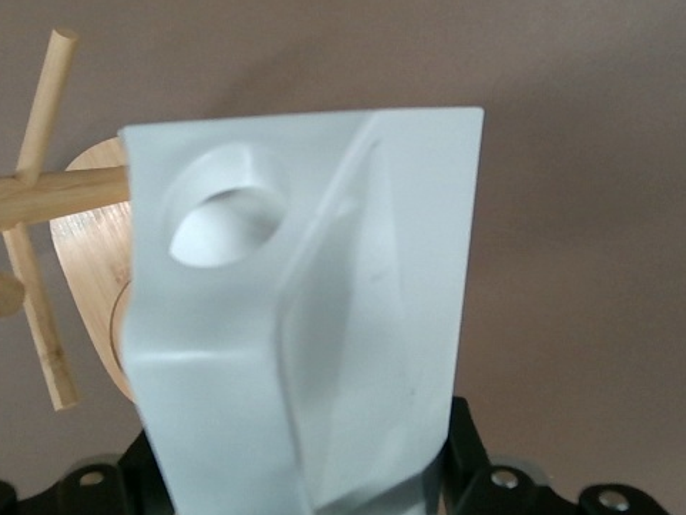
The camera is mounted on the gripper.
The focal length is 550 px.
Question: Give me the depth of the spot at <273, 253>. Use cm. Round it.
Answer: I'd say 11 cm.

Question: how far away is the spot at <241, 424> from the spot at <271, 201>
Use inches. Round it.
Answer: Straight line: 2 in.

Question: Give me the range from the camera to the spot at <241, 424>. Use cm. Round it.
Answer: Somewhere near 10 cm.

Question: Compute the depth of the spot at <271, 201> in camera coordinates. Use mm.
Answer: 121 mm or so.

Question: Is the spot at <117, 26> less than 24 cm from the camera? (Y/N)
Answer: N.

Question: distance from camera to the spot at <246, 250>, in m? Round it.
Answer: I'd estimate 0.12 m.

